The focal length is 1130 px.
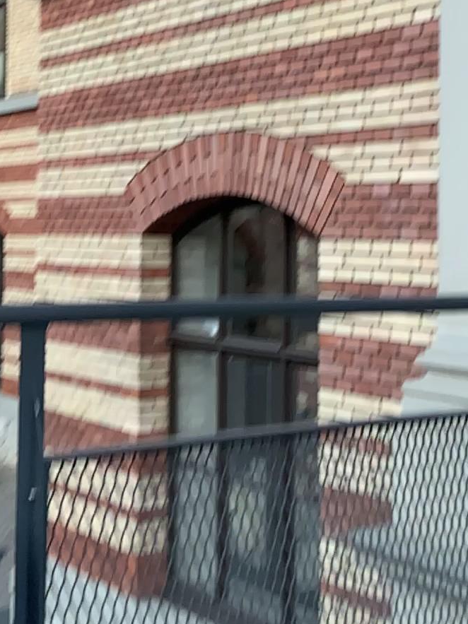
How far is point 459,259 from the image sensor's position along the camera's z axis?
486cm

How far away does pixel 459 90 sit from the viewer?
4.82 m

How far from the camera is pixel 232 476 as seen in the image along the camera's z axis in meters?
1.82

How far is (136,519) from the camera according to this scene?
1702 millimetres

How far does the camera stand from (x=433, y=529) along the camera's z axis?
83.4 inches

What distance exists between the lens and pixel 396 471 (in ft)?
6.71
